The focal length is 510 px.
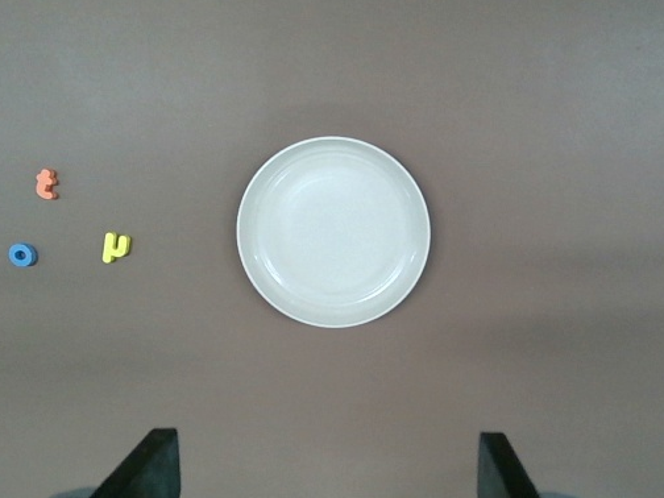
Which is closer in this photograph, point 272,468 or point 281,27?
point 281,27

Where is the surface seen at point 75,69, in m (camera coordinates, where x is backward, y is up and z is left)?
(-0.536, 0.183, 0.260)

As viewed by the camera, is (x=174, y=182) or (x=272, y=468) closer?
(x=174, y=182)

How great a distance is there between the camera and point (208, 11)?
51.7 centimetres

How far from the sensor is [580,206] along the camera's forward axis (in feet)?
1.716

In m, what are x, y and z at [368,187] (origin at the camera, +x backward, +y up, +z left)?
(-0.530, 0.063, -0.038)

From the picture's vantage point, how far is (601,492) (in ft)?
1.890

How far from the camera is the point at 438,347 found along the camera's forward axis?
56.1cm

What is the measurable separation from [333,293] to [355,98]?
0.674 feet

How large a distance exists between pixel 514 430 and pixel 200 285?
0.393 metres

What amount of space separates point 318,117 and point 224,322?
0.245m

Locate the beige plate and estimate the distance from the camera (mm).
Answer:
(333, 233), 543 mm

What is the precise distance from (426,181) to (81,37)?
0.378 metres

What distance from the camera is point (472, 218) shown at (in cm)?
53.4

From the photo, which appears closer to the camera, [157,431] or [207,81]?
[157,431]

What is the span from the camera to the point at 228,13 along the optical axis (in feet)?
1.693

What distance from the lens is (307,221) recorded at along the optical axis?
0.542 metres

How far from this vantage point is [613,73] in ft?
1.634
